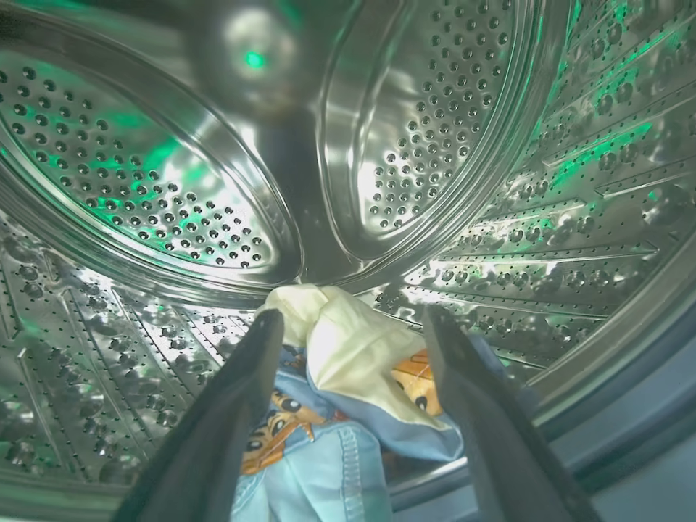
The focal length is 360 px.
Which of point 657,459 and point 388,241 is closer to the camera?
point 657,459

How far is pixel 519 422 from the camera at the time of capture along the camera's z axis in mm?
67

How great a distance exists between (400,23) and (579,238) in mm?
216

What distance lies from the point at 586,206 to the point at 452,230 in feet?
0.465

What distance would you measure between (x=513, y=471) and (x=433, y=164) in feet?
1.096

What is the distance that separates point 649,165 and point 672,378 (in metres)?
0.169

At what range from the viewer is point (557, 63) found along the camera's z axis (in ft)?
0.945

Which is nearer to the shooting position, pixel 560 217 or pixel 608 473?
pixel 608 473

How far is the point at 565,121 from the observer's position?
28.7cm

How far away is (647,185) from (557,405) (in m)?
0.169

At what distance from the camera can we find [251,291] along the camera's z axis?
417 millimetres

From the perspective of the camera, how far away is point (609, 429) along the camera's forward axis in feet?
0.404

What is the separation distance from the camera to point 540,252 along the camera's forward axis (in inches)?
11.38

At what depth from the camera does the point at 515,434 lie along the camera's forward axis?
64mm

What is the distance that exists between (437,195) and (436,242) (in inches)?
2.09

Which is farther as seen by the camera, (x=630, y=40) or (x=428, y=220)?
(x=428, y=220)

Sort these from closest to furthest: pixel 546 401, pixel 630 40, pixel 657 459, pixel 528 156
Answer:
pixel 657 459 < pixel 546 401 < pixel 630 40 < pixel 528 156

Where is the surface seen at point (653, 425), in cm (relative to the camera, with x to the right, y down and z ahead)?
(10.1, 5.5, 11.3)

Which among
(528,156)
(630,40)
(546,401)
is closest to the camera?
(546,401)

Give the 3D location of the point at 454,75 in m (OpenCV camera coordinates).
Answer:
(0.096, -0.168, 0.312)

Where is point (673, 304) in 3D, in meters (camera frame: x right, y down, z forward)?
(0.117, 0.016, 0.121)

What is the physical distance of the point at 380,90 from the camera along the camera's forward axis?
0.304m

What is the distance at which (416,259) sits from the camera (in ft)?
1.342
